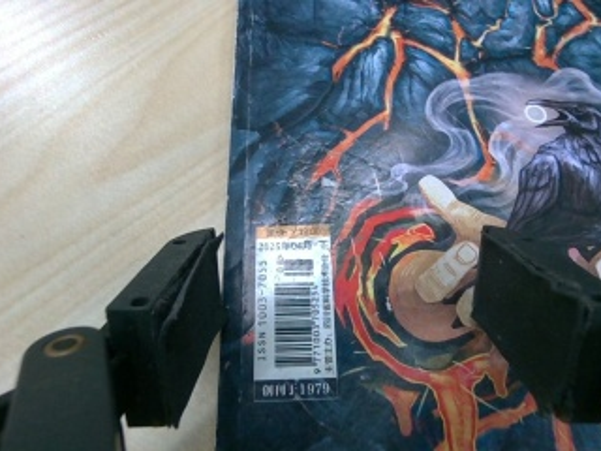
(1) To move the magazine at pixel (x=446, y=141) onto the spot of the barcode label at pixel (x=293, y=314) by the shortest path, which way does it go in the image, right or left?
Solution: Left
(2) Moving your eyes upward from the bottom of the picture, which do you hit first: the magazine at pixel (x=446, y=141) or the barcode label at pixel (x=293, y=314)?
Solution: The barcode label
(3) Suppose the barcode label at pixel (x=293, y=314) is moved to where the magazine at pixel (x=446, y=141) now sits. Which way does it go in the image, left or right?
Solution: Right
